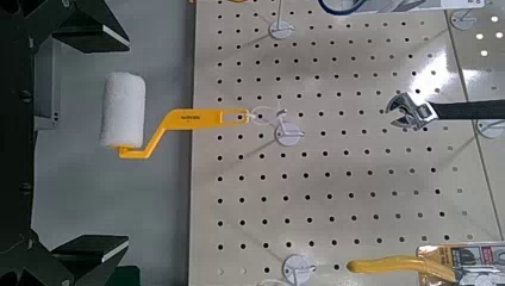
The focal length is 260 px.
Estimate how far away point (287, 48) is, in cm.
39.4
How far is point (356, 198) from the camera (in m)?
0.337
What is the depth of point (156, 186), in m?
0.379
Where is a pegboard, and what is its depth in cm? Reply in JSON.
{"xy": [374, 191], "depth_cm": 33.9}
